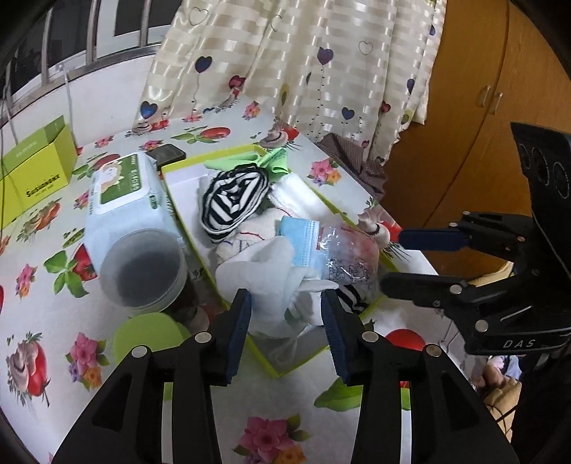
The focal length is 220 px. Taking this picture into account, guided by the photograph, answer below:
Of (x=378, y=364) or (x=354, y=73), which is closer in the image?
(x=378, y=364)

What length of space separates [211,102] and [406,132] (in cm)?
76.5

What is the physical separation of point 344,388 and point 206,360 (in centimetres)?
13.6

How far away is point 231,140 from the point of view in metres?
0.40

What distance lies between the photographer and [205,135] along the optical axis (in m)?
0.41

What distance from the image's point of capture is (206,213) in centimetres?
17.6

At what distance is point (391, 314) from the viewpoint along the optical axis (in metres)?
0.20

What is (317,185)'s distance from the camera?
0.33 m

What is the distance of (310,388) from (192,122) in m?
0.57

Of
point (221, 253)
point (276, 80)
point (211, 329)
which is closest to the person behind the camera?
point (211, 329)

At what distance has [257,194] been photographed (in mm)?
190

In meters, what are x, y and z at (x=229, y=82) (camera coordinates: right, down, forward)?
(-0.138, -0.399, 0.441)

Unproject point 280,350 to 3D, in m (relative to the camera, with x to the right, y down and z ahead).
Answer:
(-0.003, 0.084, 0.153)

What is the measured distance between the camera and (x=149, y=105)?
0.38 m

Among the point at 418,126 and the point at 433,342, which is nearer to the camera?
the point at 433,342

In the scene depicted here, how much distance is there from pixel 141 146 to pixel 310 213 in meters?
0.39

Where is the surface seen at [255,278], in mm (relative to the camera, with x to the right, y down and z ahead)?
(-18, 24, 134)

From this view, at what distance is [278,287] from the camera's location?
0.436ft

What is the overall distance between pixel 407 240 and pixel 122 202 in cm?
25.0

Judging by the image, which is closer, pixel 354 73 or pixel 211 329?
pixel 211 329

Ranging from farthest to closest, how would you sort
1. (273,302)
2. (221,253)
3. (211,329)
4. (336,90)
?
1. (336,90)
2. (221,253)
3. (273,302)
4. (211,329)

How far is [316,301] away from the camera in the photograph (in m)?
0.14

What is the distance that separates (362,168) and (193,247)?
1.822 ft
